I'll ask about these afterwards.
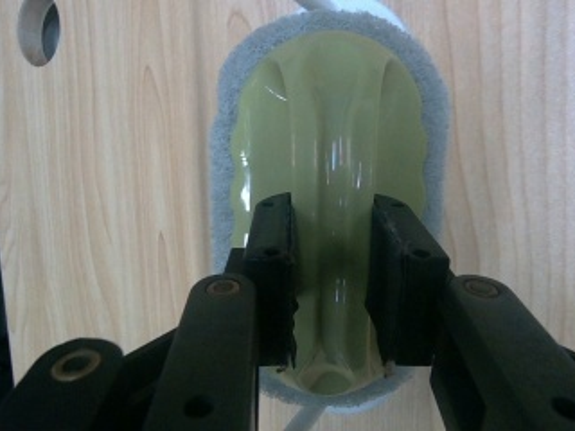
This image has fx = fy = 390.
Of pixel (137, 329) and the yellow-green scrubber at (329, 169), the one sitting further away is pixel (137, 329).
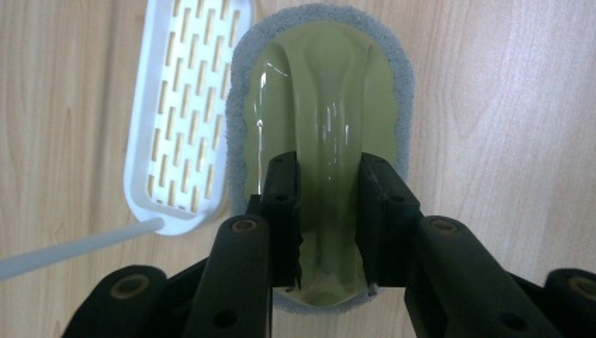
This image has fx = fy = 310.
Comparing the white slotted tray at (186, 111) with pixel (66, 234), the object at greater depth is pixel (66, 234).
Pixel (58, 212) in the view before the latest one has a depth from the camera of twenty-nine centimetres.
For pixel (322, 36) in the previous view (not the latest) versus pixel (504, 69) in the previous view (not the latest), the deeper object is pixel (504, 69) in the previous view (not the latest).
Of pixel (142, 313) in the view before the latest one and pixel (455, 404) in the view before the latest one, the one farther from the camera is pixel (142, 313) in the view before the latest one.
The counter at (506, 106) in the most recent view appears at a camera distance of sixteen centimetres.
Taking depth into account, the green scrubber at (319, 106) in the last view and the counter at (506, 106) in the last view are twelve centimetres apart.
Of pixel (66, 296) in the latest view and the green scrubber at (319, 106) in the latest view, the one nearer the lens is the green scrubber at (319, 106) in the latest view.
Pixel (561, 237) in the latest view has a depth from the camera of sixteen centimetres.
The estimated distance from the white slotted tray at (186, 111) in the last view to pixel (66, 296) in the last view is nineteen centimetres.
